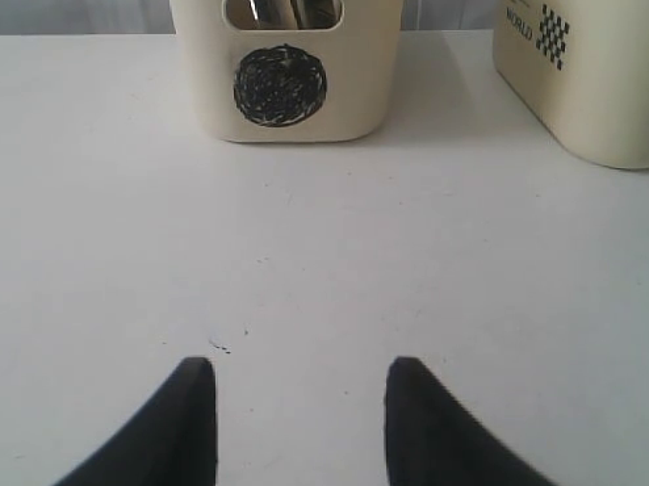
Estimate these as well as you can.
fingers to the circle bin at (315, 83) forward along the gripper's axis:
366 mm
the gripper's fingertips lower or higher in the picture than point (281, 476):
higher
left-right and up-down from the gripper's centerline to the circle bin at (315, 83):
right by 15 mm / up by 9 mm
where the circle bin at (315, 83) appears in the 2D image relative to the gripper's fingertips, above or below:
above
